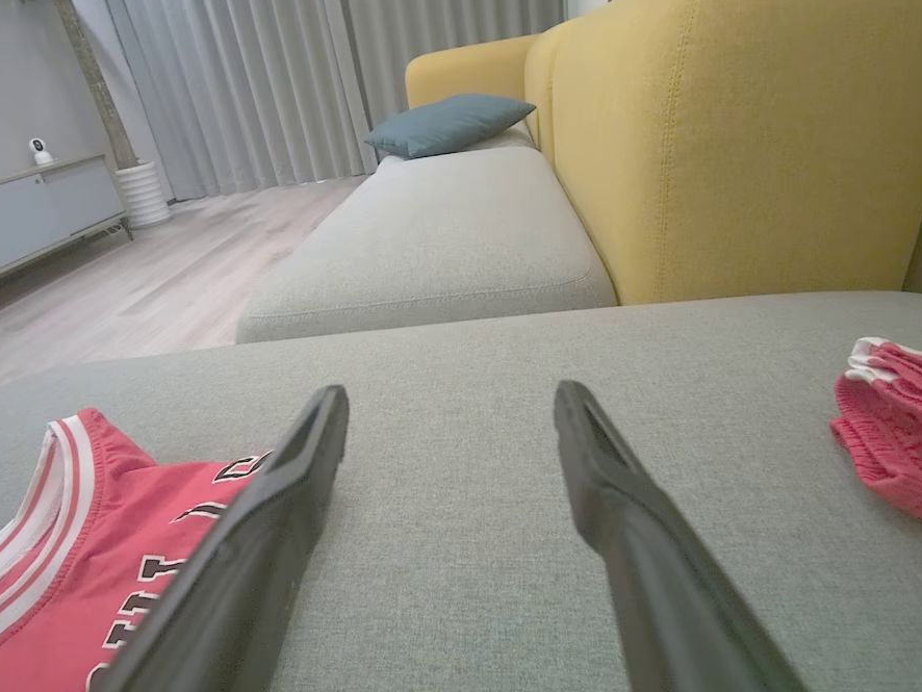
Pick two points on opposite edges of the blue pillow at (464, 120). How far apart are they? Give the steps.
Physical size: about 54.6 cm
Endpoints: (375, 148), (523, 102)
Apparent size = sqrt((523 - 375)^2 + (148 - 102)^2) = 155 px
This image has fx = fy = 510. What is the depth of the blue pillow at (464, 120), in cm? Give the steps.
Depth = focal length * physical size / apparent size = 510 * 54.6 / 155 = 179.7 cm
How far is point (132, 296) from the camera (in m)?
2.051
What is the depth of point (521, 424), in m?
0.348
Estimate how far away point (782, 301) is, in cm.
48.5
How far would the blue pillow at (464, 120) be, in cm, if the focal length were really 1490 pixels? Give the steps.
Depth = focal length * physical size / apparent size = 1490 * 54.6 / 155 = 524.9 cm
